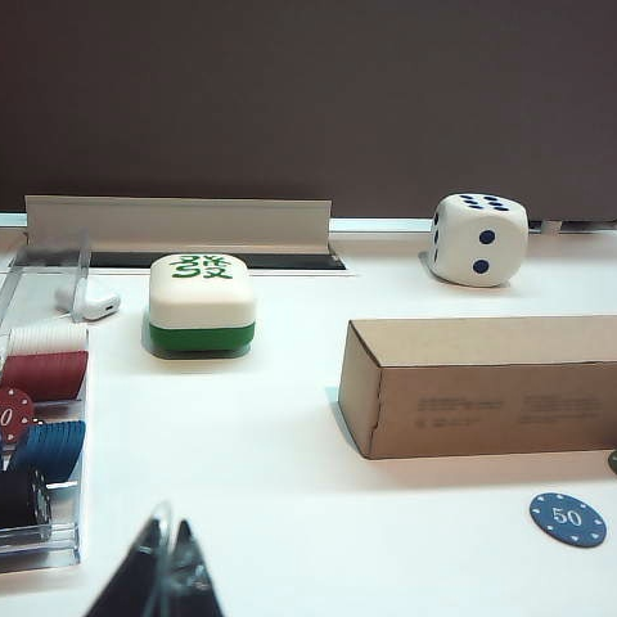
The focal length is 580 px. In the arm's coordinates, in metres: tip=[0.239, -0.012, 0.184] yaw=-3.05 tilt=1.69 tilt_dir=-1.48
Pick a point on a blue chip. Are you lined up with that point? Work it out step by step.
Blue chip: pixel (562, 514)
Where the gripper would land if lowered straight down: below the picture
Offset right in the picture ≈ 0.197 m
Offset up in the picture ≈ 0.191 m
Picture right, in the arm's axes = (cos(yaw), sin(yaw)) = (cos(-3.05), sin(-3.05)) = (-0.996, -0.091)
Picture up, in the arm's axes = (-sin(yaw), cos(yaw)) = (0.091, -0.996)
Move = offset right * picture right + offset up * picture up = 0.197 * (-0.996, -0.091) + 0.191 * (0.091, -0.996) = (-0.179, -0.208) m
Goal = tip + move = (0.239, -0.012) + (-0.179, -0.208) = (0.060, -0.220) m
Length of the move = sqrt((-0.179)^2 + (-0.208)^2) = 0.274 m
Lined up (within 0.02 m)? 0.274 >= 0.02, so no
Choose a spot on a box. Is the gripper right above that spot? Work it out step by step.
Box: pixel (501, 384)
Where the gripper would land if lowered straight down: below the picture
Offset right in the picture ≈ 0.176 m
Offset up in the picture ≈ 0.240 m
Picture right, in the arm's axes = (cos(yaw), sin(yaw)) = (cos(-3.05), sin(-3.05)) = (-0.996, -0.091)
Picture up, in the arm's axes = (-sin(yaw), cos(yaw)) = (0.091, -0.996)
Move = offset right * picture right + offset up * picture up = 0.176 * (-0.996, -0.091) + 0.240 * (0.091, -0.996) = (-0.153, -0.255) m
Goal = tip + move = (0.239, -0.012) + (-0.153, -0.255) = (0.086, -0.267) m
Length of the move = sqrt((-0.153)^2 + (-0.255)^2) = 0.297 m
Lined up (within 0.02 m)? 0.297 >= 0.02, so no
